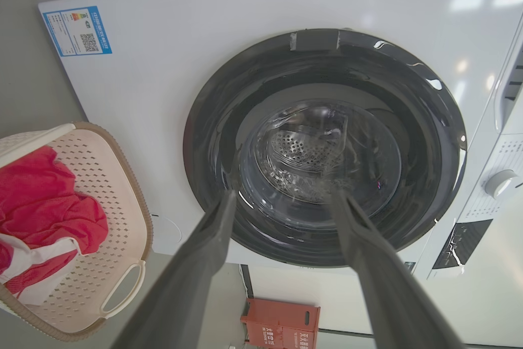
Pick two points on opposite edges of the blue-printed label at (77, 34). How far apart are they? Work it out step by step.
Actual size ≈ 6.8 cm
Opposite edges: (74, 9), (80, 54)
Size in the image = √((80 - 74)² + (54 - 9)²) = 45 px
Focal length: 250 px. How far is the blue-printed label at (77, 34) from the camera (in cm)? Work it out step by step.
Depth = focal length · actual size / size in the image = 250 · 6.8 / 45 = 37.8 cm
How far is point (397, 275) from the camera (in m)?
0.065
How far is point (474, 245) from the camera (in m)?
0.508
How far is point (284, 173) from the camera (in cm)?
51.6
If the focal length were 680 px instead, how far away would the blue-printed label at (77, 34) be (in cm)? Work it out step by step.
Depth = focal length · actual size / size in the image = 680 · 6.8 / 45 = 102.8 cm
